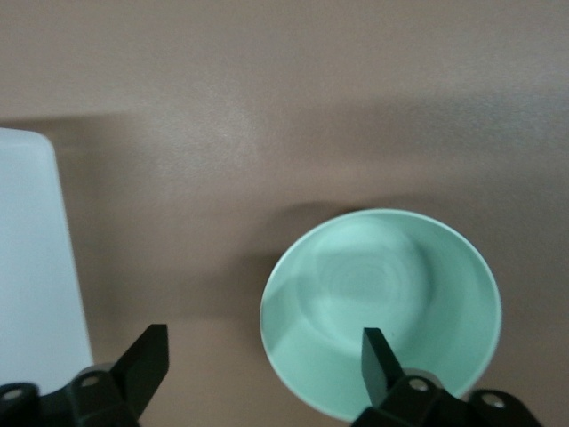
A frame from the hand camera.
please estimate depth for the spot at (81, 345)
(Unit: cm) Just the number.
24.2
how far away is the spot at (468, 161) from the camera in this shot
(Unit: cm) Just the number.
19.6
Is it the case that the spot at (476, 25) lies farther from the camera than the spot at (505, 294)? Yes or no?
no
